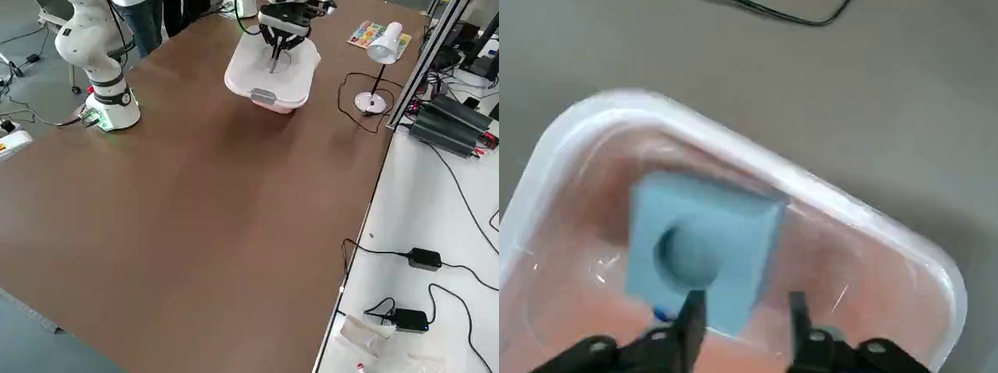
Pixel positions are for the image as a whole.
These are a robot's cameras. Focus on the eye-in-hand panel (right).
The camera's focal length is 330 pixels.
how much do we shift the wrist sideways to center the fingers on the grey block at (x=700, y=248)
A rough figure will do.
Left: 47 millimetres.

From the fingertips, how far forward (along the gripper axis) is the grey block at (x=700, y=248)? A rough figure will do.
115 millimetres.

